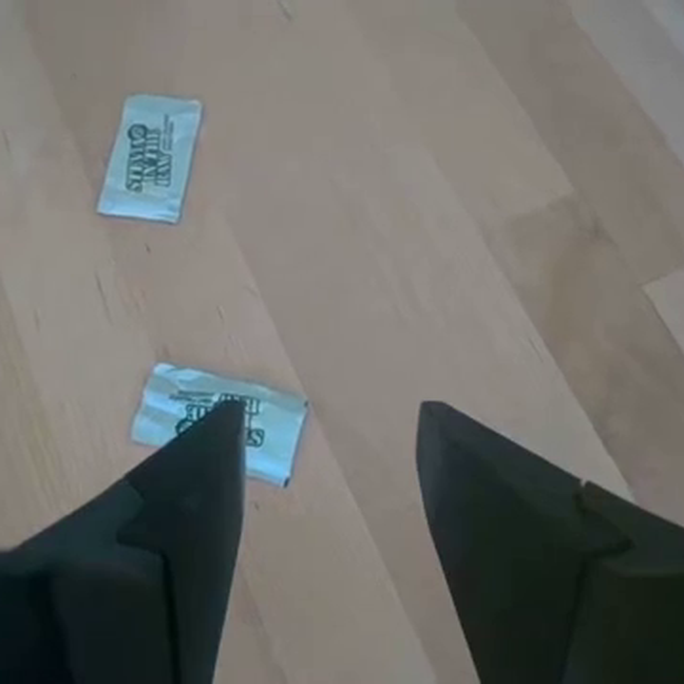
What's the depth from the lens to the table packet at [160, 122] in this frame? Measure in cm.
It's 27.4cm away.

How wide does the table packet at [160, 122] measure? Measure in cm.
I'd say 3.5cm.

